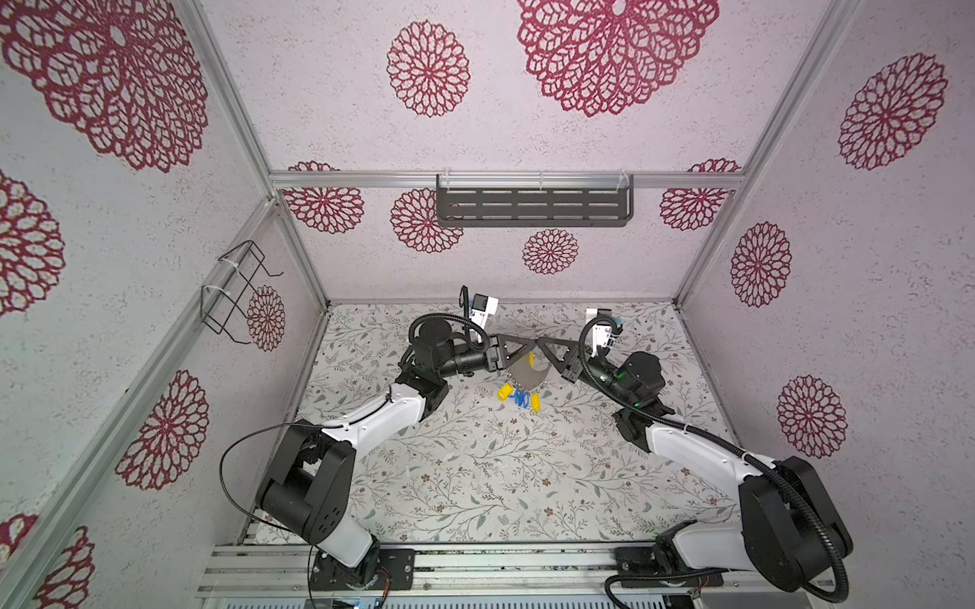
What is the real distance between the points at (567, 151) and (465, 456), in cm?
77.6
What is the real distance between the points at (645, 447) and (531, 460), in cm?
33.3
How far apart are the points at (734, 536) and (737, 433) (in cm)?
58.8
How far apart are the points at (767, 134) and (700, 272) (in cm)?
39.9
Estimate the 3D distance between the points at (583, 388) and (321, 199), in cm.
86.8
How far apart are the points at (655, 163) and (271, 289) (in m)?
1.035
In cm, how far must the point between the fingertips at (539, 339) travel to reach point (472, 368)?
14.8
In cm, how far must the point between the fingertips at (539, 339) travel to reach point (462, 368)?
16.4
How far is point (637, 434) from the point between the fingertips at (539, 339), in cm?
24.5
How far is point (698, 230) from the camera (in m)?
1.087
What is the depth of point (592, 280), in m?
1.235
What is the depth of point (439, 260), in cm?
116.3
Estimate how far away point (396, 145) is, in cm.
89.6
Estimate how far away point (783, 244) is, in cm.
86.4
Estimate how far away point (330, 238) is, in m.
1.093
